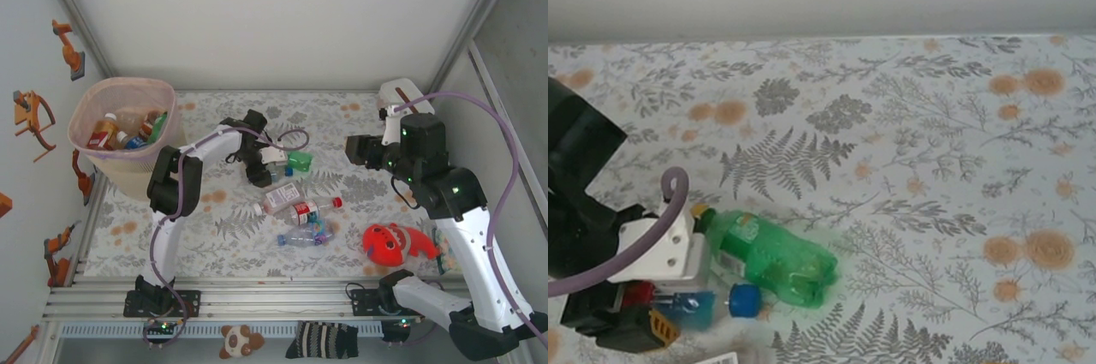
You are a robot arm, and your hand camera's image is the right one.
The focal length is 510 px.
**In this picture, how far from the camera is the blue cap at x=744, y=302 in cm? No need to be exact.**
approx. 46 centimetres

**Tell me the width of the blue cap at x=744, y=302 in the real world. (in cm) No need to be exact.**
approx. 3 centimetres

